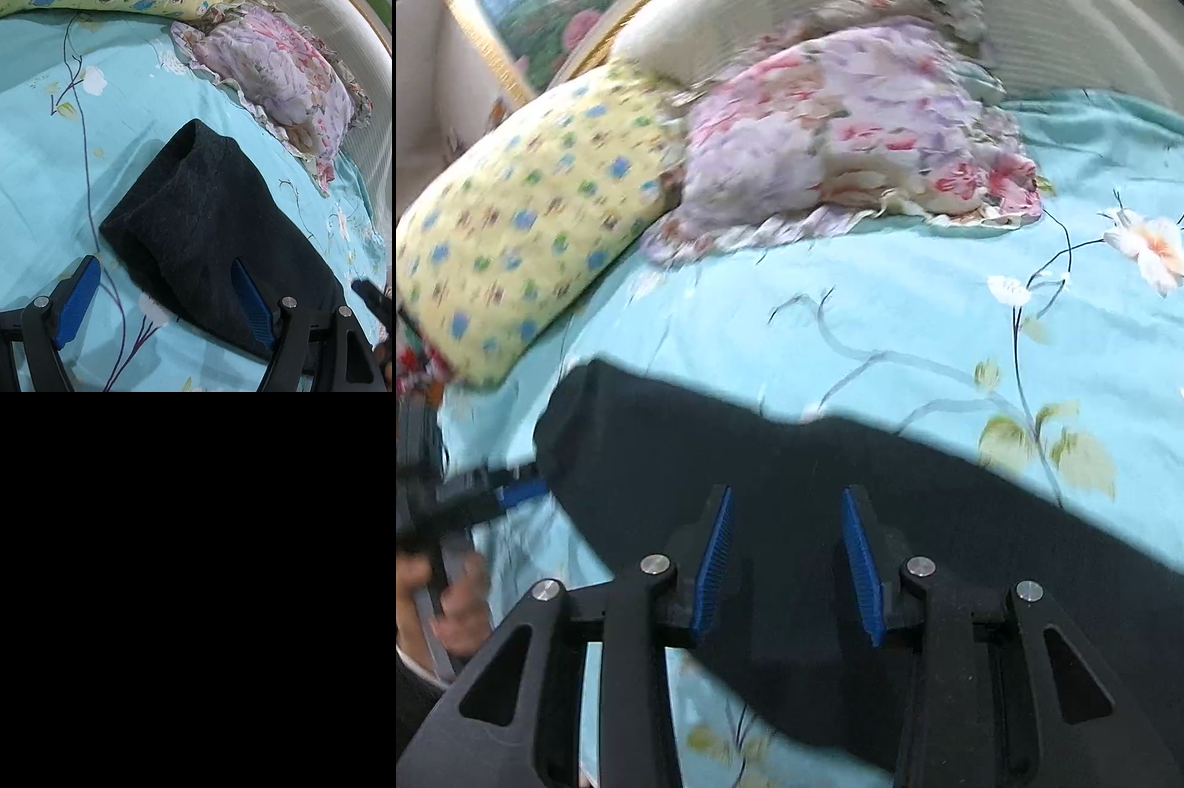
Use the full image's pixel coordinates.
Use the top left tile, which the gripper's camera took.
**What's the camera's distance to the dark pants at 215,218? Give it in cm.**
14cm

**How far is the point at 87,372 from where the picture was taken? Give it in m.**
0.07m

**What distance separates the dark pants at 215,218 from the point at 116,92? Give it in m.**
0.14m

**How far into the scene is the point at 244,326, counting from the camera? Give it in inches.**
5in

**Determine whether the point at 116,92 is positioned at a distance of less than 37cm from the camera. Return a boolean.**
true

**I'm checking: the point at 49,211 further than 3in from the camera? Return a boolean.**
true

